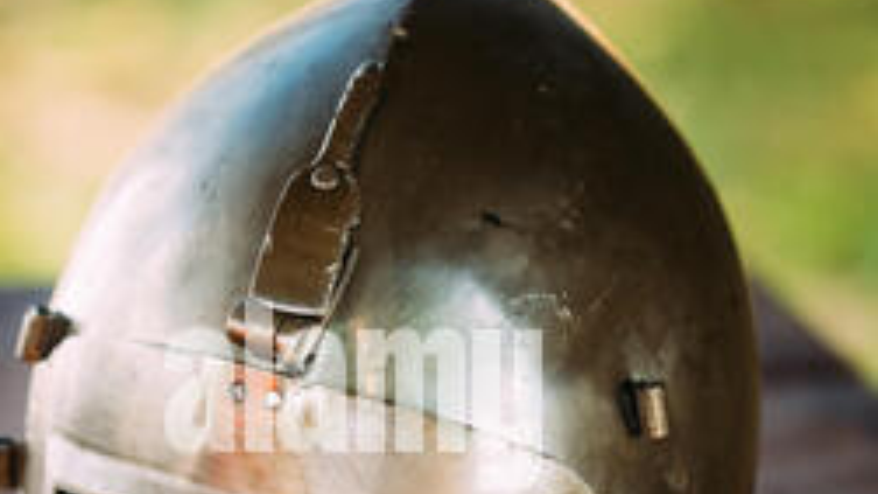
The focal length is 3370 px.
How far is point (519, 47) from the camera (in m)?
0.939
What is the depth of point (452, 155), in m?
0.911
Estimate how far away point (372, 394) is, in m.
0.889
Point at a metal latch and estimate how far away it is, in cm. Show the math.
Pixel: (309, 243)
Edges: (267, 366), (372, 61)
Span in pixels = √((372 - 267)² + (366 - 61)²) = 323 px
True span ≈ 8.5 cm
Depth = focal length × true span / span in pixels = 3370 × 8.5 / 323 = 88.7 cm
